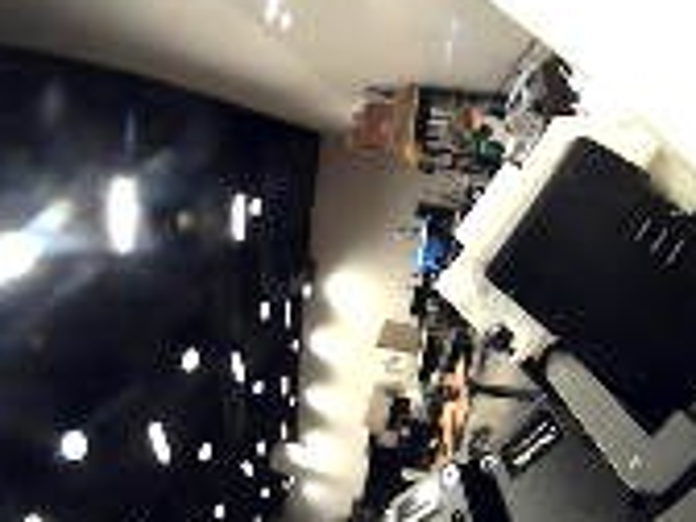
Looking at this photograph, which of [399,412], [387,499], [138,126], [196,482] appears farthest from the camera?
[399,412]

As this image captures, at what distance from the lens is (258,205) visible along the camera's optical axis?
5.052 meters

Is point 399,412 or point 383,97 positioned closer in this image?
point 383,97

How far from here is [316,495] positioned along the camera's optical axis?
6.684 meters

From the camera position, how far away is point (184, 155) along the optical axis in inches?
136.80

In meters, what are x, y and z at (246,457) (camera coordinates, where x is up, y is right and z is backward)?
(-3.918, -2.073, -5.584)

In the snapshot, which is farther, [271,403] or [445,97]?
[271,403]

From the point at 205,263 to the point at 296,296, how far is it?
8.994ft

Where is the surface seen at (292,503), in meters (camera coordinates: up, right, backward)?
(-6.171, -1.546, -6.821)

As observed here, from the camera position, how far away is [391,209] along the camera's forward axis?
609.1 centimetres

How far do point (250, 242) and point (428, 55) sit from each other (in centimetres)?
416.3

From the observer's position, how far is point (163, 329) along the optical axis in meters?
3.635

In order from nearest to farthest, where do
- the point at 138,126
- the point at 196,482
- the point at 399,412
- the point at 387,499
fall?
the point at 387,499 < the point at 138,126 < the point at 196,482 < the point at 399,412

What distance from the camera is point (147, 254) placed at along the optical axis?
3.266m

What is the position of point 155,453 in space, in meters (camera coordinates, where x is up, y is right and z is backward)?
(-2.489, -2.506, -3.323)

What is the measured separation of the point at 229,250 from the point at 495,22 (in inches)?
173.35

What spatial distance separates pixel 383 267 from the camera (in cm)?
622.8

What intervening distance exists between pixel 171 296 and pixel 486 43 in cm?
408.5

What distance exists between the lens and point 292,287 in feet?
21.231

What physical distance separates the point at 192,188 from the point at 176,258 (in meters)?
0.901

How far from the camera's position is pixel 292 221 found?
239.15 inches

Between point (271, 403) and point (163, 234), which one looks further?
point (271, 403)

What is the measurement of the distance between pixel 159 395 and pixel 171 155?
9.849 ft
